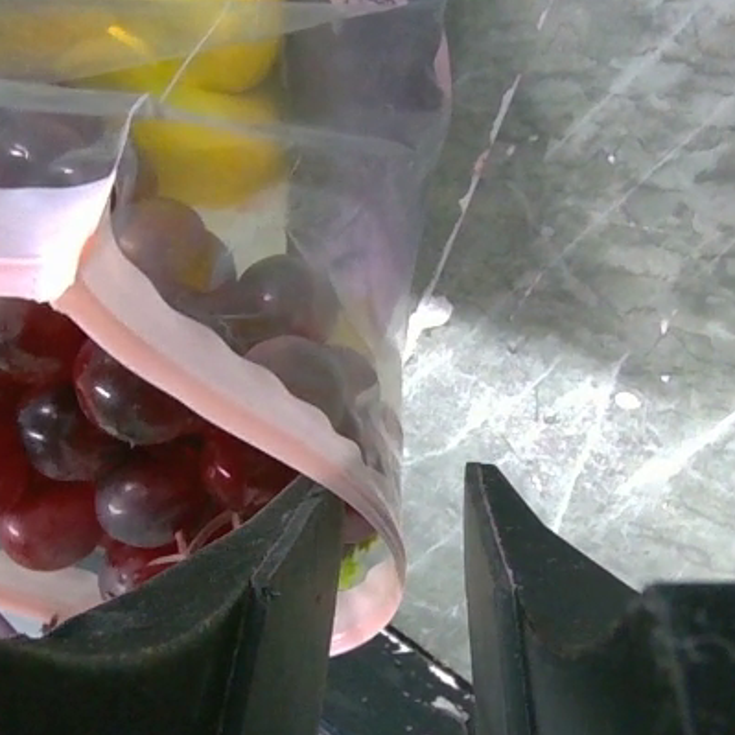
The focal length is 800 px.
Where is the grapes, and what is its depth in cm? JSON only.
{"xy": [56, 437], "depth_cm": 14.0}
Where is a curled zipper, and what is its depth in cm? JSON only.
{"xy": [194, 373], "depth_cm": 11.1}
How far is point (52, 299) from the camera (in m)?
0.094
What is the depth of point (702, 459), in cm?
26.7
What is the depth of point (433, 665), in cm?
32.7
